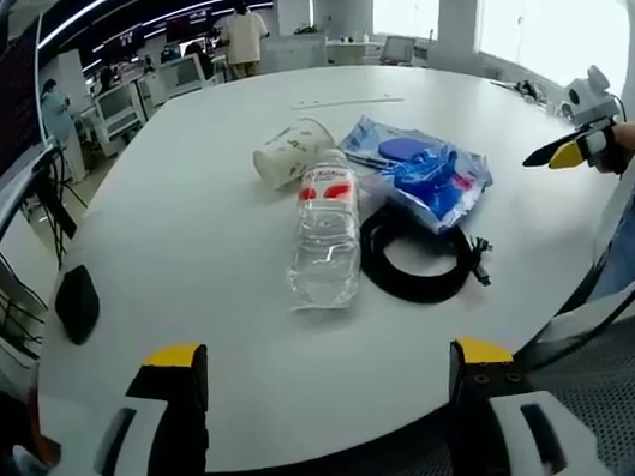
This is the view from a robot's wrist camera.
camera range to the point at (207, 83) - 198.6 centimetres.
camera range to the standing person at (244, 37) - 193.1 centimetres.
camera range to the white round table at (177, 227) - 26.8 centimetres.
